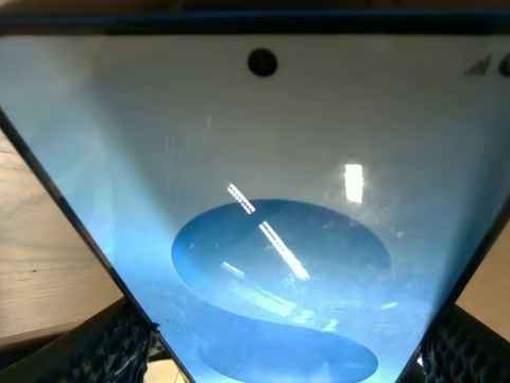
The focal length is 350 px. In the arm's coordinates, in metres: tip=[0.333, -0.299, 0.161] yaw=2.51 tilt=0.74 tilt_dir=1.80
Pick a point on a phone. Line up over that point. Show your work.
Phone: pixel (286, 157)
Spot straight below the gripper: (287, 314)
Gap right in the picture ≈ 0.005 m
Gap up in the picture ≈ 0.054 m
Picture right, in the arm's axes = (cos(yaw), sin(yaw)) = (cos(2.51), sin(2.51)) = (-0.807, 0.590)
Picture up, in the arm's axes = (-sin(yaw), cos(yaw)) = (-0.590, -0.807)
Move = gap right × picture right + gap up × picture up = 0.005 × (-0.807, 0.590) + 0.054 × (-0.590, -0.807) = (-0.036, -0.041) m
Target = tip + move = (0.333, -0.299) + (-0.036, -0.041) = (0.297, -0.340) m
Distance to move = √((-0.036)² + (-0.041)²) = 0.055 m
Lined up before the move (within 0.02 m)? 0.055 ≥ 0.02, so no
